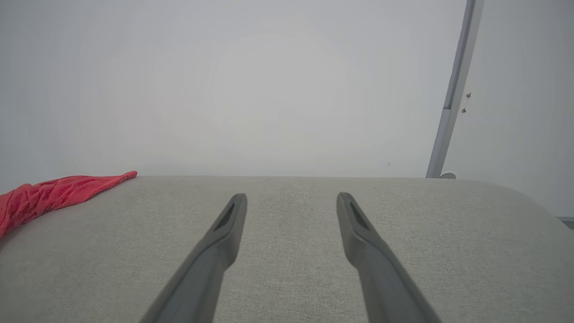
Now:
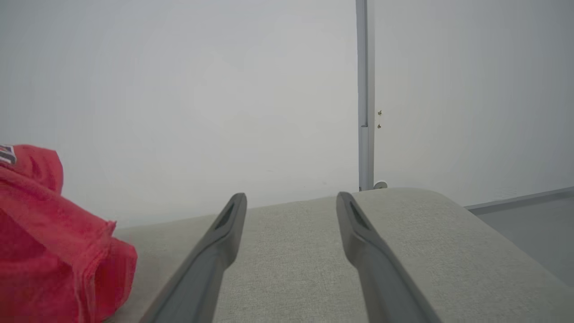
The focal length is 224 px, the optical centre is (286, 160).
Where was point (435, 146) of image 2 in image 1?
[524, 142]
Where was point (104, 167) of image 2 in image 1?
[181, 114]
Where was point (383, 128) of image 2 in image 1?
[467, 114]
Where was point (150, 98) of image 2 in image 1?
[231, 53]
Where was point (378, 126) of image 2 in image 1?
[463, 110]
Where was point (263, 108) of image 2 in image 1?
[340, 74]
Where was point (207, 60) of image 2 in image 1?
[292, 16]
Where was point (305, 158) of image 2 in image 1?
[374, 133]
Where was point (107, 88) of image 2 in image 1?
[193, 38]
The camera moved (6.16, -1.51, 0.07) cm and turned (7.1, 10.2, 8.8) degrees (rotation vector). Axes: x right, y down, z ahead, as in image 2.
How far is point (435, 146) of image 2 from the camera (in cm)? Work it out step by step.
Same point in image 1: (524, 142)
Lens distortion: too large to triangulate
Depth by eye ≈ 72.7 cm
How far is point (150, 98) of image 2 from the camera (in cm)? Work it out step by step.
Same point in image 1: (231, 53)
Lens distortion: small
With the camera's turn undone = (231, 53) rotated by (-7.1, -10.2, -8.8) degrees = (176, 92)
Shift in x = 176 - 150 = 26 px
Pixels from centre = 176 - 286 = -110 px
Depth = (focal length × move right - pixels from centre × move ahead) / shift = (224 × 6.16 - (-110) × 0.07) / 26 = (1379.84 - (-7.7)) / 26 = 1387.54 / 26 = 53.4 cm
